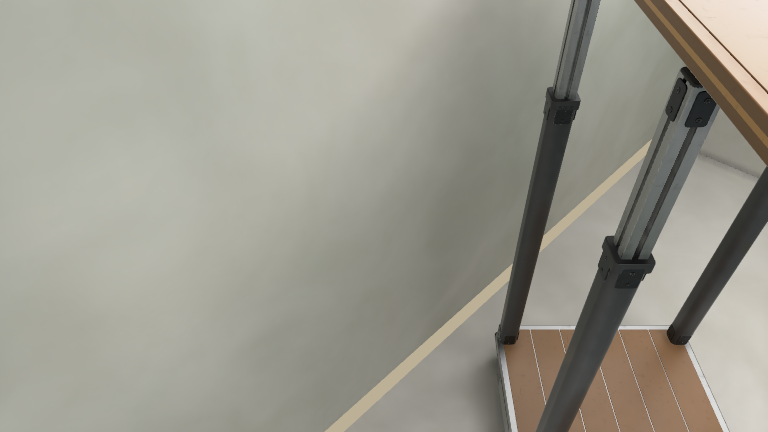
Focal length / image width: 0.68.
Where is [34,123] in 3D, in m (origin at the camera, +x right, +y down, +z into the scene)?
(-0.400, -0.106, 0.603)

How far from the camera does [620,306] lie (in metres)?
0.78

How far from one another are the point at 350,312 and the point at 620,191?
1.51 m

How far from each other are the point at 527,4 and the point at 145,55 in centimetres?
87.7

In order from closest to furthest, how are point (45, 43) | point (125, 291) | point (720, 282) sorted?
1. point (45, 43)
2. point (125, 291)
3. point (720, 282)

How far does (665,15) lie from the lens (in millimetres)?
558

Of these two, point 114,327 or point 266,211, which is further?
point 266,211

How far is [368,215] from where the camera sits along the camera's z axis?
116.9 cm

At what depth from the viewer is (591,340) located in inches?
33.27

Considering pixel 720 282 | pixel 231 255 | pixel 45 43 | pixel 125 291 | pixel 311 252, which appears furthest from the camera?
pixel 720 282

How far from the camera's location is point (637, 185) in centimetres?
66.4

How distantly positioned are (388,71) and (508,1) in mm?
365

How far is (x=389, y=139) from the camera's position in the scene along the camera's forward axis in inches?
42.78

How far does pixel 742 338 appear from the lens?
1.75 metres

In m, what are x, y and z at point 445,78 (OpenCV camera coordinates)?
(0.131, -0.292, 1.119)

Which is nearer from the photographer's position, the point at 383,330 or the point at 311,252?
the point at 311,252

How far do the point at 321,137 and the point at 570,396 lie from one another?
0.66 metres

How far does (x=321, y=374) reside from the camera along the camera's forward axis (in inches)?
54.22

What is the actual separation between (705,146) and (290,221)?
2209 mm

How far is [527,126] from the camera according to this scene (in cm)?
151.5

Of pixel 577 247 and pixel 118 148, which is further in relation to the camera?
pixel 577 247

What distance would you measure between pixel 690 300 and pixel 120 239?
1440mm

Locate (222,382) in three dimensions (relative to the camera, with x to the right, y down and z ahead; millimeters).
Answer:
(-335, 346, 1093)
